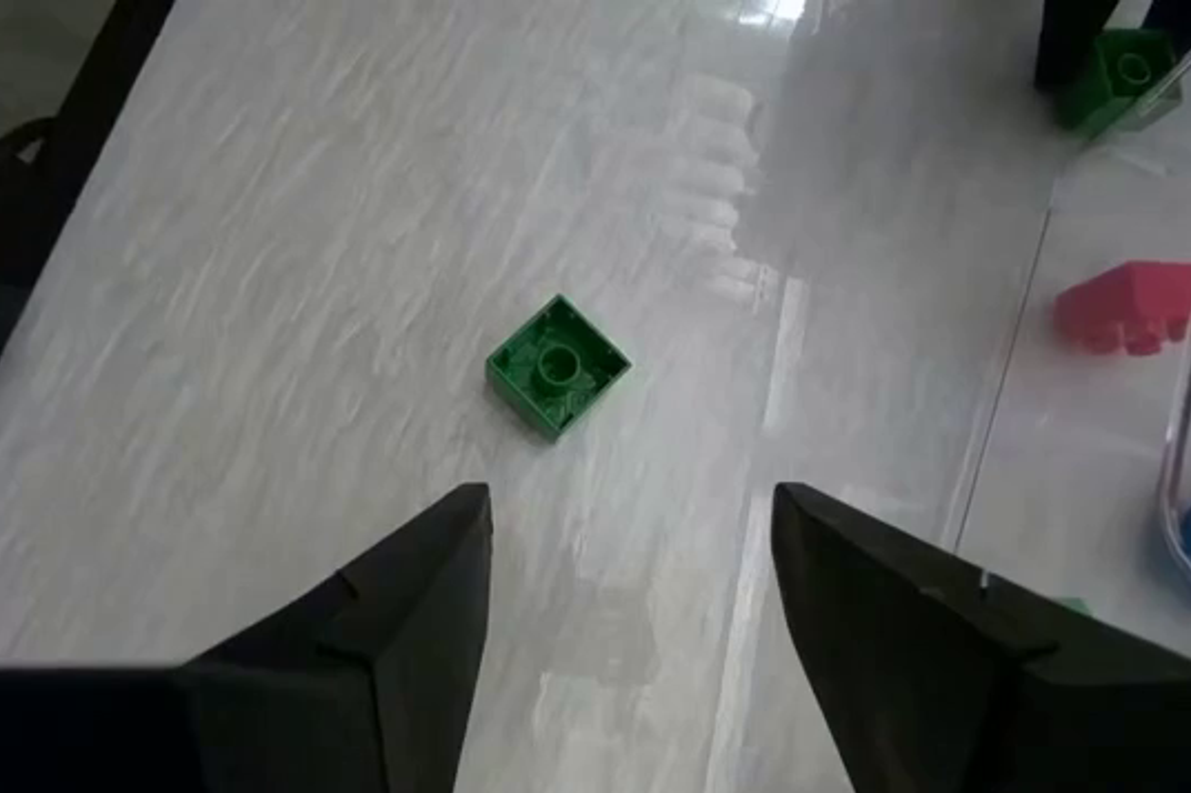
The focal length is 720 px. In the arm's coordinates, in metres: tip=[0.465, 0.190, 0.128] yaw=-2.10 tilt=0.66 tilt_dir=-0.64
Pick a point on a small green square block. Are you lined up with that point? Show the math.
Small green square block: at (558, 365)
Where the gripper would land, going straight down: (558, 575)
Gap right in the image ≈ -0.001 m
Gap up in the image ≈ 0.063 m
Image right, in the arm's axes = (cos(yaw), sin(yaw)) = (cos(-2.10), sin(-2.10)) = (-0.505, -0.863)
Image up, in the arm's axes = (-sin(yaw), cos(yaw)) = (0.863, -0.505)
Move = gap right × image right + gap up × image up = -0.001 × (-0.505, -0.863) + 0.063 × (0.863, -0.505) = (0.055, -0.031) m
New position = tip + move = (0.465, 0.190) + (0.055, -0.031) = (0.520, 0.159) m
Distance to move = √(0.055² + (-0.031)²) = 0.063 m
Lined up (within 0.02 m)? 0.063 ≥ 0.02, so no
